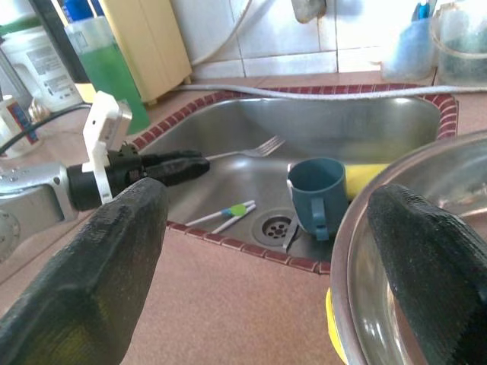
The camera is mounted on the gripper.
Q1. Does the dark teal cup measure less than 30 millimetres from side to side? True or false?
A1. false

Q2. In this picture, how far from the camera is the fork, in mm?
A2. 582

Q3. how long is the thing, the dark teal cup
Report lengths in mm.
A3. 117

